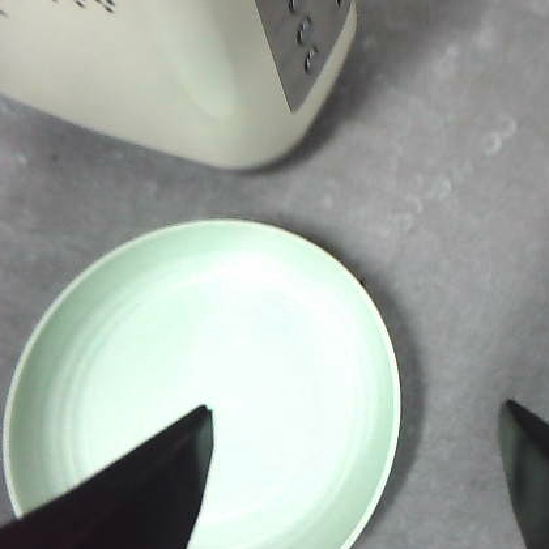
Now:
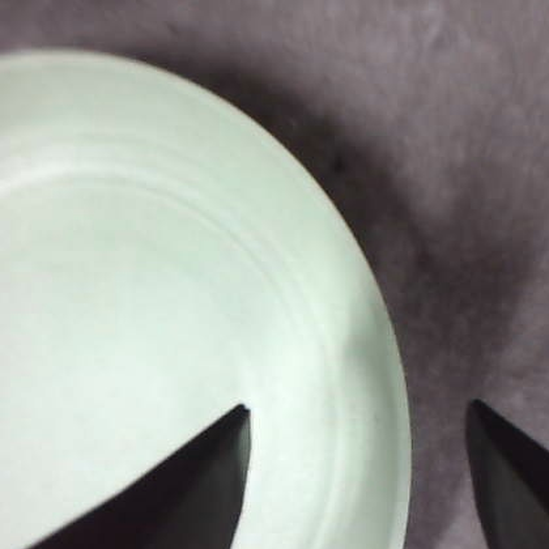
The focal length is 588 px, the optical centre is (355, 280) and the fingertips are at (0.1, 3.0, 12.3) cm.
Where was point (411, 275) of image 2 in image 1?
[398, 334]
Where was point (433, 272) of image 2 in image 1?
[408, 334]
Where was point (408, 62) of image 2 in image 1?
[396, 238]
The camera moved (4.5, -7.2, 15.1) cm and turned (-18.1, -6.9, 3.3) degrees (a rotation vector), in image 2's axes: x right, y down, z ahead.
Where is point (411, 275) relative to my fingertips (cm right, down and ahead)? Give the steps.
Same point in image 1: (398, 334)
Lens distortion: small
Without the rotation = (398, 334) rotated by (18.1, 6.9, -3.3) degrees = (470, 140)
Shift in y = 140 - 275 = -135 px
Pixels from centre = 140 - 280 = -140 px
Depth = (focal length * move down - pixels from centre * move ahead) / shift = (588 * (-7.2) - (-140) * 15.1) / (-135) = (-4233.6 - (-2114)) / (-135) = -2119.6 / (-135) = 15.7 cm
Right of the camera = (x - centre x) * depth / focal length = (411 - 355) * 15.7 / 588 = 1.5 cm
Down from the camera = (y - centre y) * depth / focal length = (275 - 280) * 15.7 / 588 = -0.1 cm
From the fingertips = (right, down, depth) - fingertips = (1.5, -0.1, 15.7) - (0.1, 3.0, 12.3) = (1.4, -3.1, 3.4) cm
Between the fingers? no
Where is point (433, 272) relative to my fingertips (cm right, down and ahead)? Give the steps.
Same point in image 1: (408, 334)
Lens distortion: small
Without the rotation = (408, 334) rotated by (18.1, 6.9, -3.3) degrees = (481, 139)
Shift in y = 139 - 272 = -133 px
Pixels from centre = 139 - 280 = -141 px
Depth = (focal length * move down - pixels from centre * move ahead) / shift = (588 * (-7.2) - (-141) * 15.1) / (-133) = (-4233.6 - (-2129.1)) / (-133) = -2104.5 / (-133) = 15.8 cm
Right of the camera = (x - centre x) * depth / focal length = (433 - 355) * 15.8 / 588 = 2.1 cm
Down from the camera = (y - centre y) * depth / focal length = (272 - 280) * 15.8 / 588 = -0.2 cm
From the fingertips = (right, down, depth) - fingertips = (2.1, -0.2, 15.8) - (0.1, 3.0, 12.3) = (2.0, -3.2, 3.5) cm
Between the fingers? no
